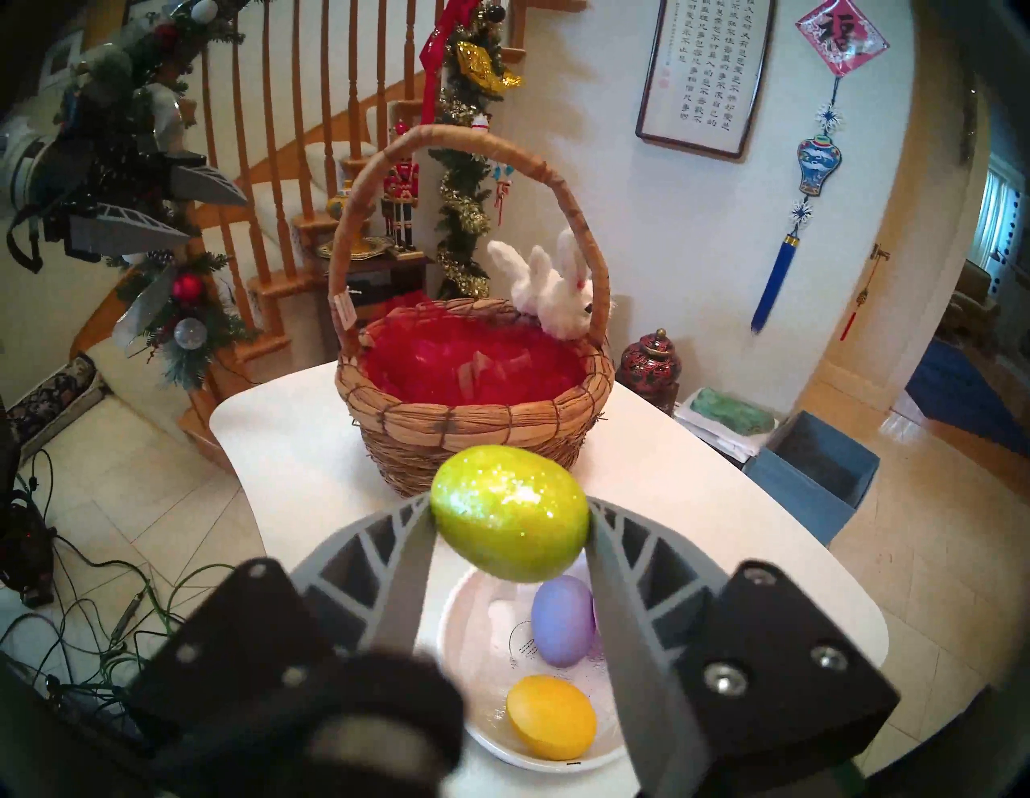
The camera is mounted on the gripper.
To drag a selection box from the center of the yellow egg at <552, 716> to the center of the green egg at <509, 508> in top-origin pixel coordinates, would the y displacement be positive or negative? Negative.
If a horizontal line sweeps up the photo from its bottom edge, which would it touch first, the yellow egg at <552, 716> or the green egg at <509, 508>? The yellow egg.
